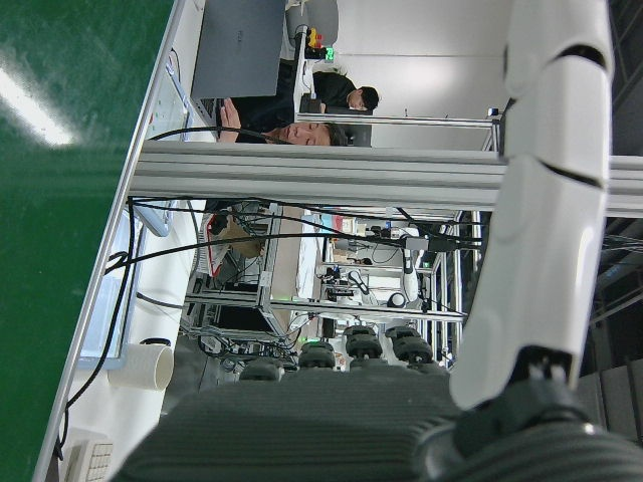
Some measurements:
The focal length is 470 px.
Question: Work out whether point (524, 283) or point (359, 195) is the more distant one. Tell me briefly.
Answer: Point (359, 195), by depth.

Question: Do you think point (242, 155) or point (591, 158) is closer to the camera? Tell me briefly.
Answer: Point (591, 158).

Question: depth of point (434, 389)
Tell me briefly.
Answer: 111 millimetres from the camera.

